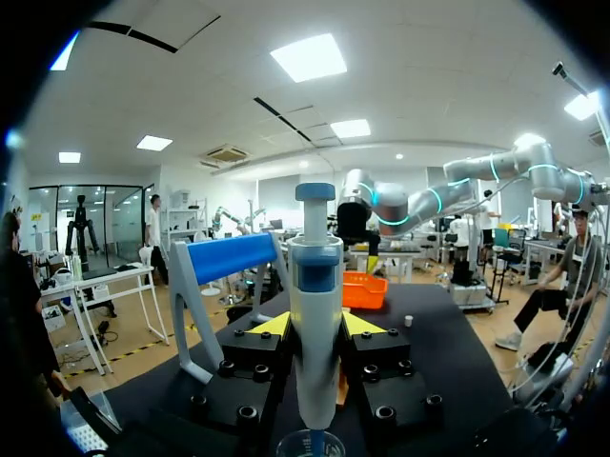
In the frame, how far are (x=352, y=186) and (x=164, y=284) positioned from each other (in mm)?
3951

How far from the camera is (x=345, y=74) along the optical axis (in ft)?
5.325

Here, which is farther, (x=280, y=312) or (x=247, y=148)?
(x=247, y=148)

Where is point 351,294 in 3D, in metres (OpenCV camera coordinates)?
(0.121, 0.187, 0.644)

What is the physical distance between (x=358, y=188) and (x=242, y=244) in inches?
13.38

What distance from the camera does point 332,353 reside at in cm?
8.9

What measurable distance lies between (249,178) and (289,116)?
12.541ft

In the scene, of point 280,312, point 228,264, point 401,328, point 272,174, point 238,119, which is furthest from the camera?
point 272,174

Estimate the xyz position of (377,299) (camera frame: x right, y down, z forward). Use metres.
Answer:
(0.206, 0.200, 0.618)

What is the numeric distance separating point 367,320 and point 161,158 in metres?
4.802

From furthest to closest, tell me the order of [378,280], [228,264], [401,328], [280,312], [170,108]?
[170,108] > [378,280] > [280,312] > [401,328] > [228,264]

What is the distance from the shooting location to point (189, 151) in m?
3.293

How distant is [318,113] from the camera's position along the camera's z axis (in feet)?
8.368

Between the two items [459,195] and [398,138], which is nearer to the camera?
[459,195]

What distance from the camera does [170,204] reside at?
385.7 centimetres

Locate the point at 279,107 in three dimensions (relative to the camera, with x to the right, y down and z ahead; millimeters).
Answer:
(-473, -1777, 2295)

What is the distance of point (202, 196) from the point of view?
15.651 ft

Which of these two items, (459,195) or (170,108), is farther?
(170,108)

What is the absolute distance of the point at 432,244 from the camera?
13.667 feet

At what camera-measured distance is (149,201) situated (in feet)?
13.029

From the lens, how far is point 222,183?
543.4 cm

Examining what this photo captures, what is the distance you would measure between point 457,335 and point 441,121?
333.7 cm

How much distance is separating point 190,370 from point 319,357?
1.244 feet
